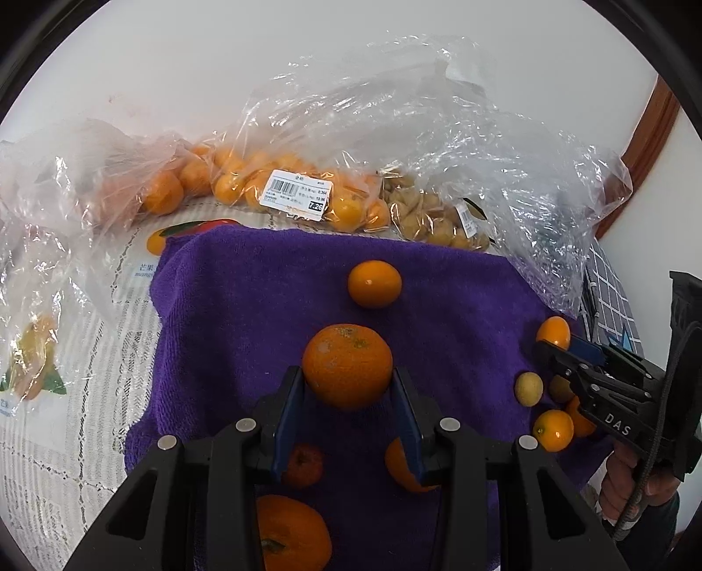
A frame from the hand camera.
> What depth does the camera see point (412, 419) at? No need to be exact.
about 8 centimetres
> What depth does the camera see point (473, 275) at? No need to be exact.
about 22 centimetres
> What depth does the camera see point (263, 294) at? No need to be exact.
about 16 centimetres
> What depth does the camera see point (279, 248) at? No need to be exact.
about 16 centimetres
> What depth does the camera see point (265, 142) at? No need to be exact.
about 21 centimetres
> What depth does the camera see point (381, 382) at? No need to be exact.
about 11 centimetres
